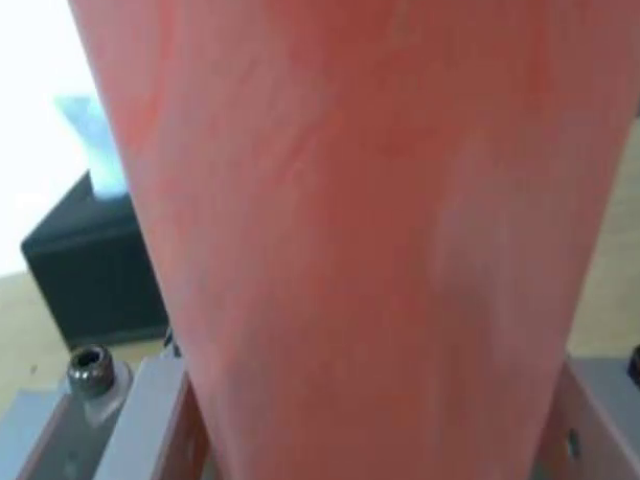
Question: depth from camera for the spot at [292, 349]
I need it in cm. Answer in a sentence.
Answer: The spot at [292, 349] appears at a camera distance of 6.1 cm.

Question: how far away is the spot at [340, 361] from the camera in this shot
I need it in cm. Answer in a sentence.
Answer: The spot at [340, 361] has a depth from the camera of 6.2 cm.

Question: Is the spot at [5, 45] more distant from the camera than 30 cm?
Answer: yes

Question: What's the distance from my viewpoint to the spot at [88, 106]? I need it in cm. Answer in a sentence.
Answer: The spot at [88, 106] lies at roughly 39.6 cm from the camera.

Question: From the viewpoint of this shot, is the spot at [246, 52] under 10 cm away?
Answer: yes

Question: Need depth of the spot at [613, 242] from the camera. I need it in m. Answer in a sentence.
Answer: The depth of the spot at [613, 242] is 0.353 m.

